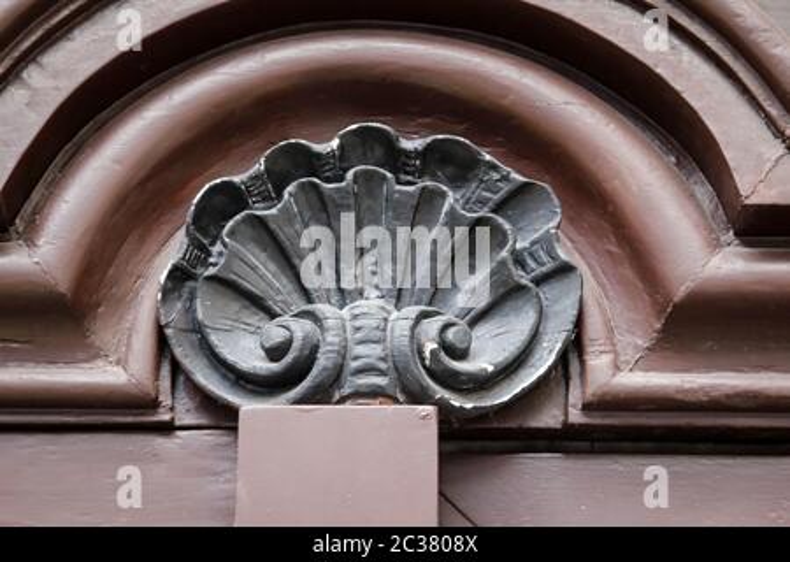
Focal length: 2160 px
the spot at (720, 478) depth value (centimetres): 126.3
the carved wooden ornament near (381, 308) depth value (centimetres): 125.2
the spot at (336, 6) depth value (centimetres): 133.2
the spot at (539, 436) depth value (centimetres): 126.4
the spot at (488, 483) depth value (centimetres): 125.5
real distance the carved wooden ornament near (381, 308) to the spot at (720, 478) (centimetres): 22.2
